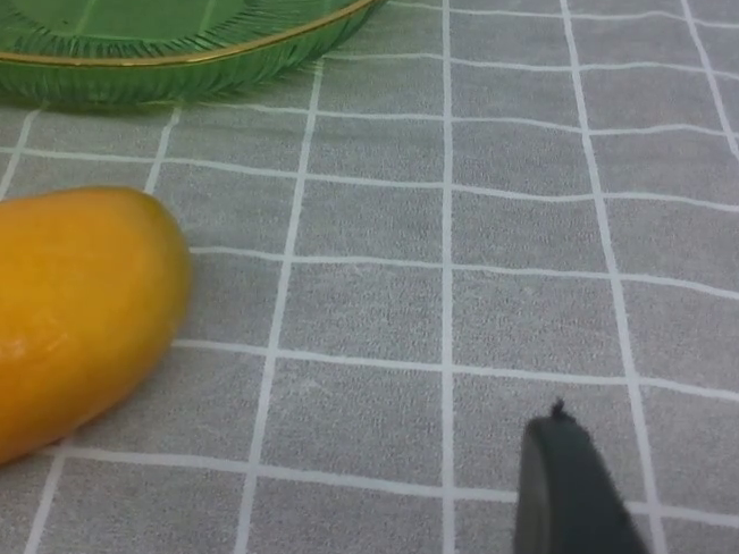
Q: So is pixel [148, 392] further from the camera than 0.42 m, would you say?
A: no
